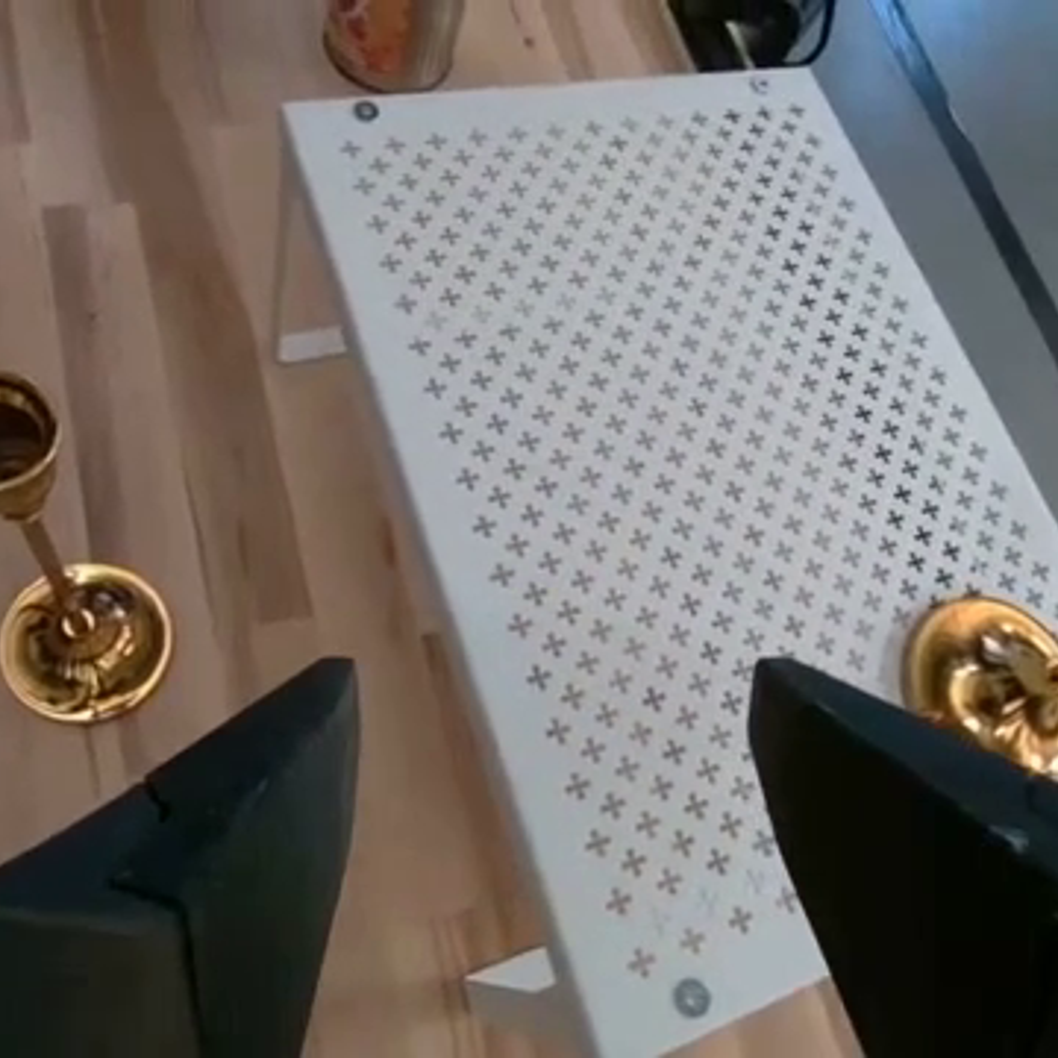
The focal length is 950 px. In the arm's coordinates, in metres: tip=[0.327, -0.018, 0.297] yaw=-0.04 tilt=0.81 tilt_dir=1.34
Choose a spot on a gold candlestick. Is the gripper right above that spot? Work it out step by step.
Gold candlestick: pixel (89, 618)
Where the gripper would land: (360, 886)
Offset right in the image: about -0.116 m
Offset up in the image: about 0.096 m
Image right, in the arm's axes = (cos(yaw), sin(yaw)) = (cos(-0.04), sin(-0.04)) = (0.999, -0.040)
Image up, in the arm's axes = (-sin(yaw), cos(yaw)) = (0.040, 0.999)
Move = offset right * image right + offset up * image up = -0.116 * (0.999, -0.040) + 0.096 * (0.040, 0.999) = (-0.112, 0.101) m
New position = tip + move = (0.327, -0.018) + (-0.112, 0.101) = (0.215, 0.083) m
Length of the move = sqrt((-0.112)^2 + 0.101^2) = 0.151 m
Lined up (within 0.02 m)? 0.151 >= 0.02, so no
